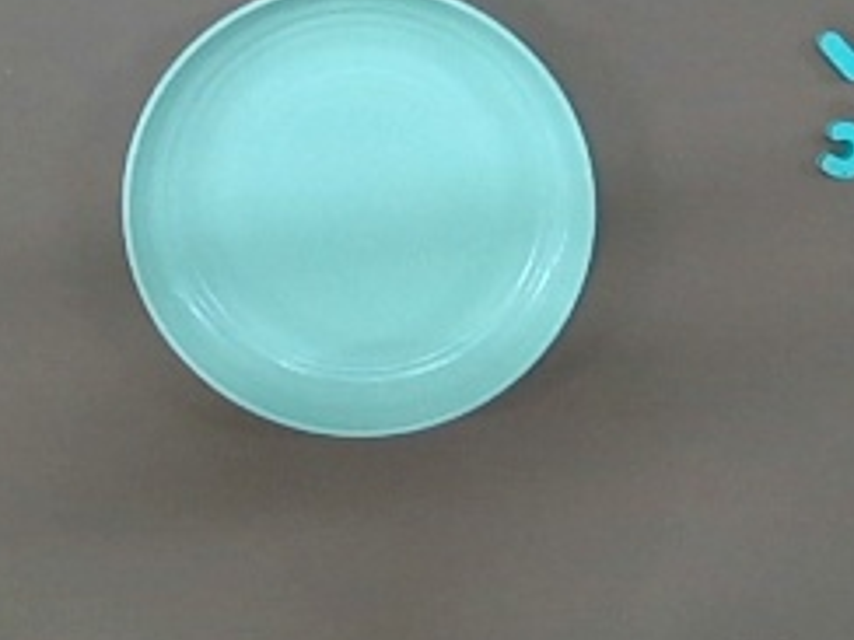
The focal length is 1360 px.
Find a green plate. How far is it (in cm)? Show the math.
Position in the image: (355, 162)
Edge pixels: (124, 208), (593, 208)
Size in the image = 593 - 124 = 469 px
Actual size: about 19.7 cm
Distance from the camera = focal length * actual size / size in the image = 1360 * 19.7 / 469 = 57.1 cm
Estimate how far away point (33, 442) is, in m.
0.617
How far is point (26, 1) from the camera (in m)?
0.573
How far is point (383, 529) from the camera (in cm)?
62.9
